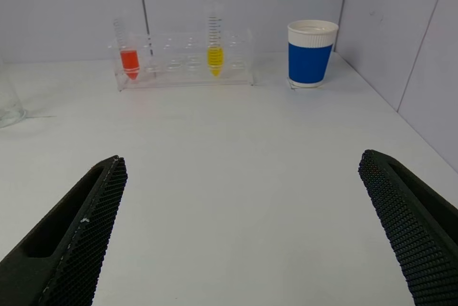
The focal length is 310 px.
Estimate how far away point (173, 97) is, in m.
0.503
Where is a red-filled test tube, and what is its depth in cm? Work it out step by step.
Pixel: (129, 55)
Edges: (128, 50), (133, 80)
Span in the image = √((133 - 128)² + (80 - 50)²) = 30 px
True span ≈ 4.8 cm
Depth = focal length · true span / span in the image = 310 · 4.8 / 30 = 49.6 cm
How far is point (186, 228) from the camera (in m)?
0.283
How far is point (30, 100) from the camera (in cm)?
51.8
